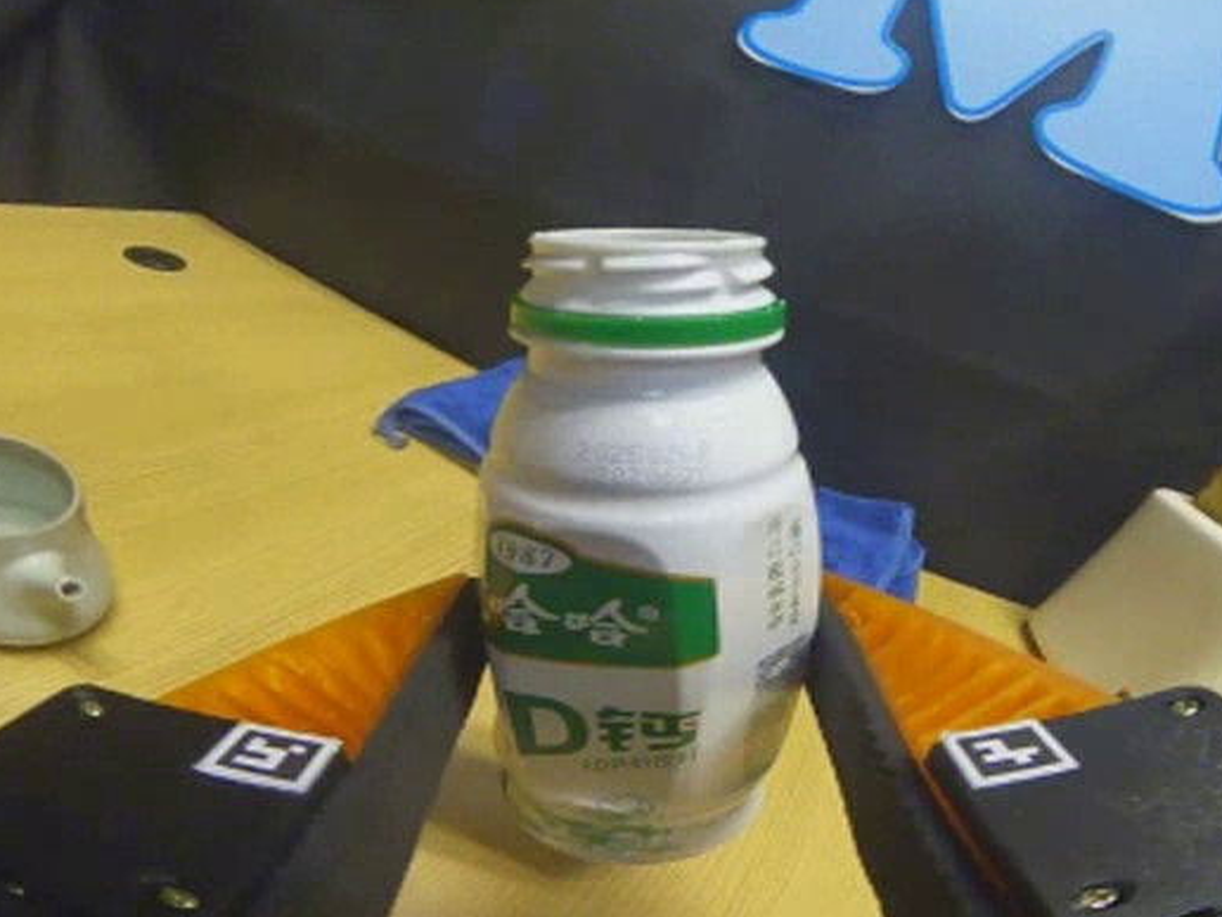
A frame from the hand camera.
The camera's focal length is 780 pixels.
1. Could a parallel gripper set to 3.5 cm close around the bottle?
No.
2. The bottle is how far from the camera? Give it in centimeters. Use a full sentence.
The bottle is at a depth of 11.0 cm.
